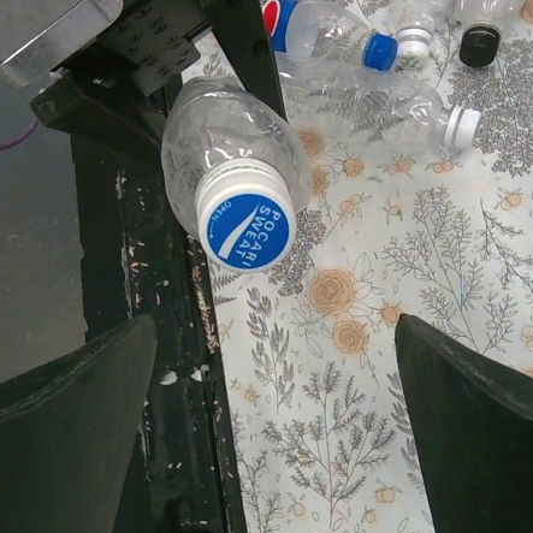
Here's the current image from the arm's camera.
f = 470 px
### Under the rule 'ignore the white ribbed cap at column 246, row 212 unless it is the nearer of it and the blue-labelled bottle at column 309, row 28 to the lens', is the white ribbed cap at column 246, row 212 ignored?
no

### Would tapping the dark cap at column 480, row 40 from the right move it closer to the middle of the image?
yes

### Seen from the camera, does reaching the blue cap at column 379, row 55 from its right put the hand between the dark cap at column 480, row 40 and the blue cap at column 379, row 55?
yes

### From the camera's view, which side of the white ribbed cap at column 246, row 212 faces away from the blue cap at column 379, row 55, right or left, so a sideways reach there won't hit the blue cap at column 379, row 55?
left

